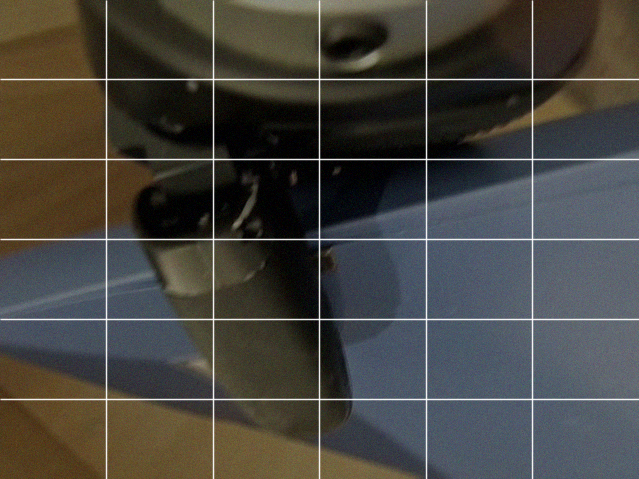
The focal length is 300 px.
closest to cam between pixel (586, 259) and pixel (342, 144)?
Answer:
Pixel (342, 144).
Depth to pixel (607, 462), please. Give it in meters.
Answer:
0.168 meters.
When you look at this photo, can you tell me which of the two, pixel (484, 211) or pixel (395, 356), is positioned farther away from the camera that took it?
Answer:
Pixel (395, 356).
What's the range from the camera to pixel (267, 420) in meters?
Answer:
0.086 meters.
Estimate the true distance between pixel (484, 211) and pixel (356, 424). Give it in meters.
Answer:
0.118 meters.
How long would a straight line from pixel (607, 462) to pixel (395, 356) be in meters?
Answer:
0.164 meters.
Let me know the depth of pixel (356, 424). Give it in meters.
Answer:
0.147 meters.
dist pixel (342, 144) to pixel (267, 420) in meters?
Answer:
0.077 meters.
